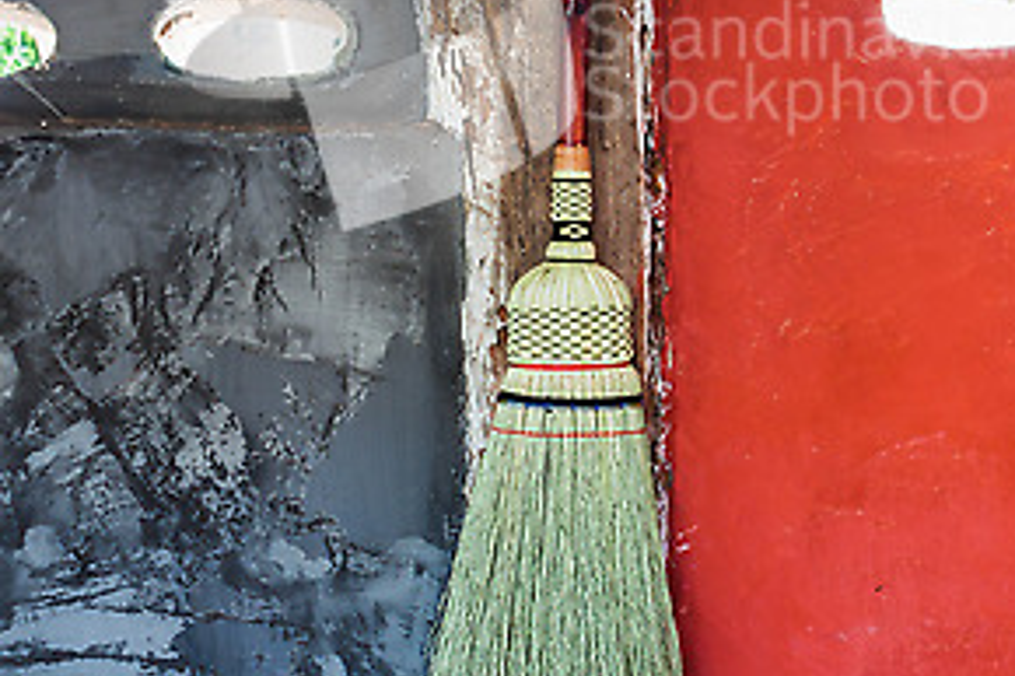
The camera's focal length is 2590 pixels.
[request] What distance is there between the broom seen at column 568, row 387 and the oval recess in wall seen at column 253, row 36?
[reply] 1.4 ft
